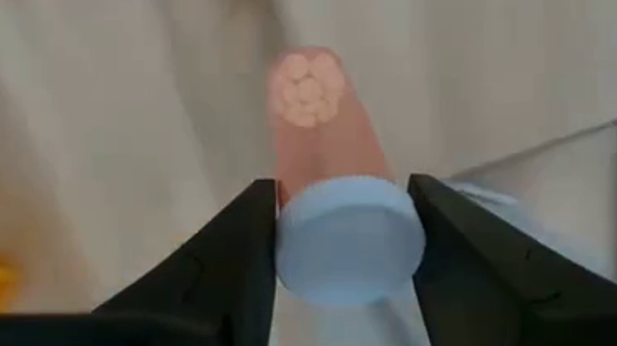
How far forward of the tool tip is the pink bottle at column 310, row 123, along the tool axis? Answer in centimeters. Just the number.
0.7
